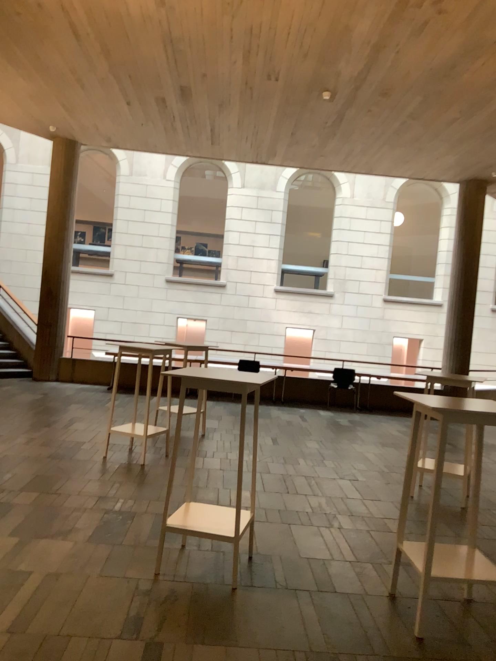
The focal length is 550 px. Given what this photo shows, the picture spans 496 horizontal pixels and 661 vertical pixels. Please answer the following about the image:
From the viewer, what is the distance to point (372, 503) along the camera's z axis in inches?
186

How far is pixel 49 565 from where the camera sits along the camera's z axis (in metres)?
3.15

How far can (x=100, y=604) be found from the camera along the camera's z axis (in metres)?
2.78

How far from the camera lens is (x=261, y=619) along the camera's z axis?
279 cm

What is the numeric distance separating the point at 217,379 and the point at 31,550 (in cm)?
154

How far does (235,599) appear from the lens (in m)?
2.96

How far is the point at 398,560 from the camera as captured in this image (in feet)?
10.8

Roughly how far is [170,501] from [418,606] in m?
2.25

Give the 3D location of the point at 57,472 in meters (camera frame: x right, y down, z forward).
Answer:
(-1.67, 1.25, 4.78)

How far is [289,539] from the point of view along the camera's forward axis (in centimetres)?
384

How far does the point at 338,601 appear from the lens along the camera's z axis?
3031 millimetres

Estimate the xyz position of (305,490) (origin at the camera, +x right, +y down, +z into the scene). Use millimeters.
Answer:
(500, 1454, 4926)

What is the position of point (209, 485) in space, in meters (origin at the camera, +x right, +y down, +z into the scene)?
(-0.35, 1.39, 4.86)

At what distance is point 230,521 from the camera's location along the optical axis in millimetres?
3344
